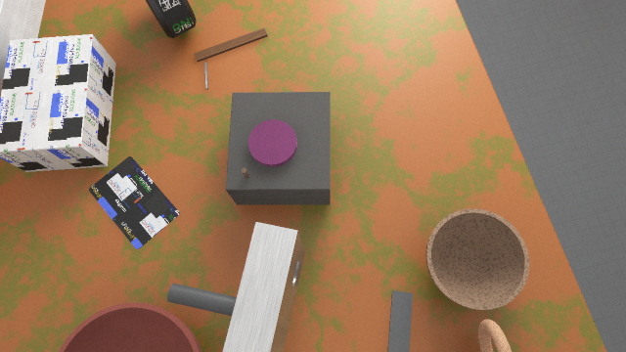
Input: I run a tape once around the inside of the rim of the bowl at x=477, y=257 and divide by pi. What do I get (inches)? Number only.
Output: 3.1
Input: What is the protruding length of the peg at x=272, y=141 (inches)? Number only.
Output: 0.3
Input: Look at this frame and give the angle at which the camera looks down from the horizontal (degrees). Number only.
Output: 71
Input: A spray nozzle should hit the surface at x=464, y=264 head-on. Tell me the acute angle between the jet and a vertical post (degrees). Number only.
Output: 0
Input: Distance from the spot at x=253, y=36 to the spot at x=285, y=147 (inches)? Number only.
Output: 6.8
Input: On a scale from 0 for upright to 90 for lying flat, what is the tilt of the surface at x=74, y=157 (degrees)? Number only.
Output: 0
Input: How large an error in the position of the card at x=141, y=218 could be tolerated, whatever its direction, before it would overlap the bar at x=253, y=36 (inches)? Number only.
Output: 5.0
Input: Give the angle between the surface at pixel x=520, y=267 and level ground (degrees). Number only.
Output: 78
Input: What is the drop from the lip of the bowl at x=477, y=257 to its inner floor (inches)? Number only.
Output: 1.6
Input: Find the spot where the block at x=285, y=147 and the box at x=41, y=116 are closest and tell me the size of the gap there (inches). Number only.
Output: 5.4
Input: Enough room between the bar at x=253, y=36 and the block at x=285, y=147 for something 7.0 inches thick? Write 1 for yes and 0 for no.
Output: 0
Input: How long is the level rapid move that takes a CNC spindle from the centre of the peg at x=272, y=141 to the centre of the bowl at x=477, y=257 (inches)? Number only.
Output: 8.1
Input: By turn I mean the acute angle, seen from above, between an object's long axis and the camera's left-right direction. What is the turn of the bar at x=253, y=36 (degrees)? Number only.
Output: 22
